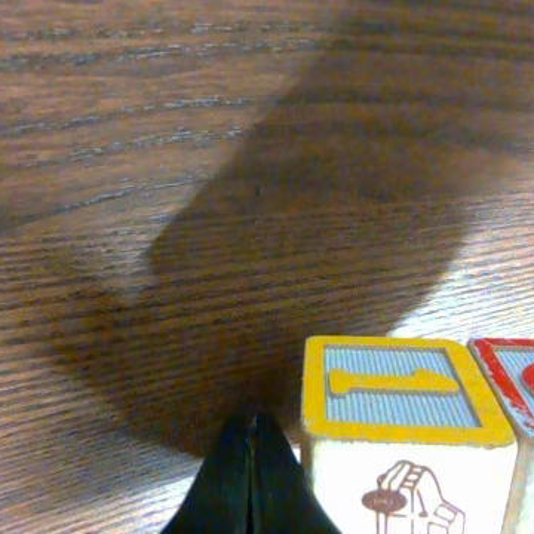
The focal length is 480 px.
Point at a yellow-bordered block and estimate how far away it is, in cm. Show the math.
Position in the image: (408, 430)
Endpoints: (307, 435), (513, 435)
Size in pixels = 513 - 307 = 206 px
Physical size ≈ 2.9 cm
Distance from the camera = focal length * physical size / size in pixels = 480 * 2.9 / 206 = 6.8 cm
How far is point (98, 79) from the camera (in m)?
0.069
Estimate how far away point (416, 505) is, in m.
0.071
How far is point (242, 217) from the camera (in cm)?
8.5
